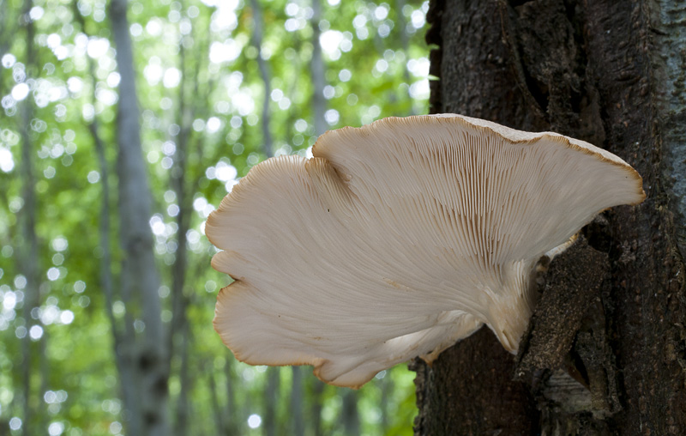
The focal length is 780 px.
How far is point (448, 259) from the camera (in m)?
0.248
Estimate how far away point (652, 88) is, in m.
0.263
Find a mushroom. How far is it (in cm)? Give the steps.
Position in the image: (401, 241)
Edges: (219, 296), (631, 169)
Size in the image = √((631 - 219)² + (296 - 169)²) = 431 px
True size ≈ 13.5 cm
Distance from the camera = focal length · true size / size in the image = 780 · 13.5 / 431 = 24.4 cm
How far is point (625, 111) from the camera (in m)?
0.269
